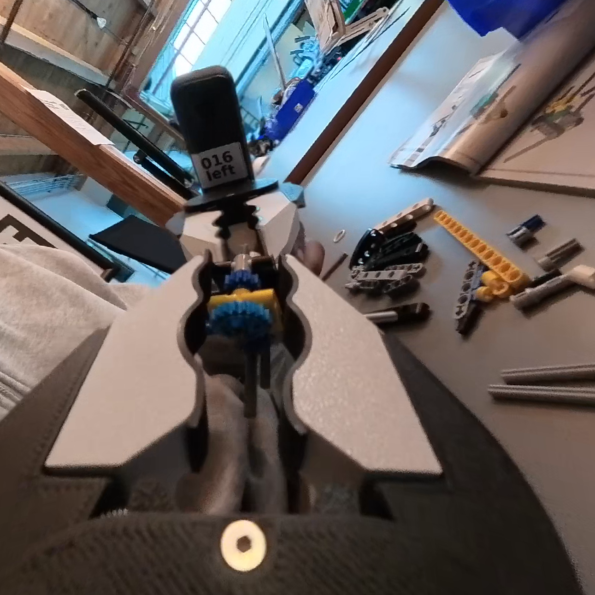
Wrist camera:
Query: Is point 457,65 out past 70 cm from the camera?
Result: no
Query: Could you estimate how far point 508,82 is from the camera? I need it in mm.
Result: 266
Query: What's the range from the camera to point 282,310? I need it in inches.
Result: 5.2
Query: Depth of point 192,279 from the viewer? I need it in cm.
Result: 11.0
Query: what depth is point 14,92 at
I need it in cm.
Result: 161.6
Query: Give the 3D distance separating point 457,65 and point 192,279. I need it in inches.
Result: 19.1
